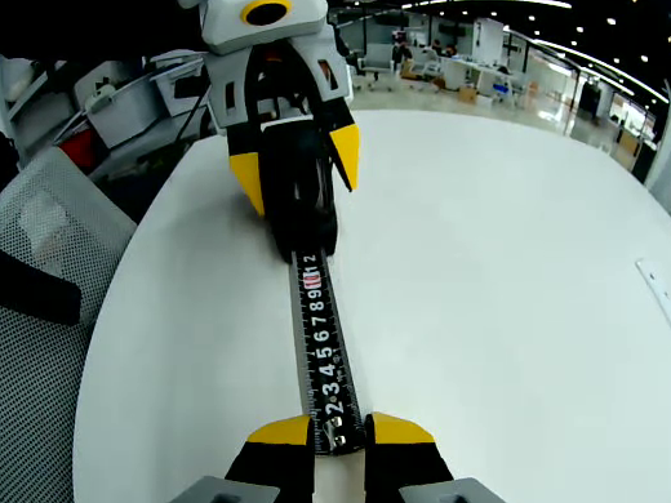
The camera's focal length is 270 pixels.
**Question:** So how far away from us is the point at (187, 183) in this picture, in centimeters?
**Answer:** ~32.1 centimeters

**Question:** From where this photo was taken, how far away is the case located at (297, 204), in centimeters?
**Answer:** ~18.0 centimeters

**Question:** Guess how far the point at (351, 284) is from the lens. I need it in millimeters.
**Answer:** ~180 millimeters

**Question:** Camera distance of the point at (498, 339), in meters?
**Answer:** ~0.142 meters

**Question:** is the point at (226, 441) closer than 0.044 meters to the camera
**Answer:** nope

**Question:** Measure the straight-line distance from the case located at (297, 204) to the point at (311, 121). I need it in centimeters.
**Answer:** ~6.7 centimeters

